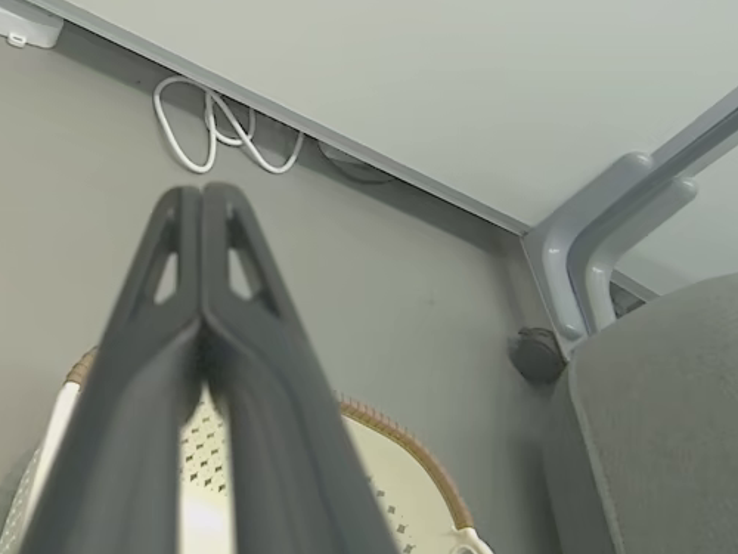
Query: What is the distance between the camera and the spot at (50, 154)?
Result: Approx. 67.1cm.
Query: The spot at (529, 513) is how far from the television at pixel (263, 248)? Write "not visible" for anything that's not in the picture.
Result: not visible
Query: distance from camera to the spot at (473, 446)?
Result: Approx. 82.1cm.
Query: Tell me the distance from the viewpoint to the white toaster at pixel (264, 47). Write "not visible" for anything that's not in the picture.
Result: not visible
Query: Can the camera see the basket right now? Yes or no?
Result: Yes.
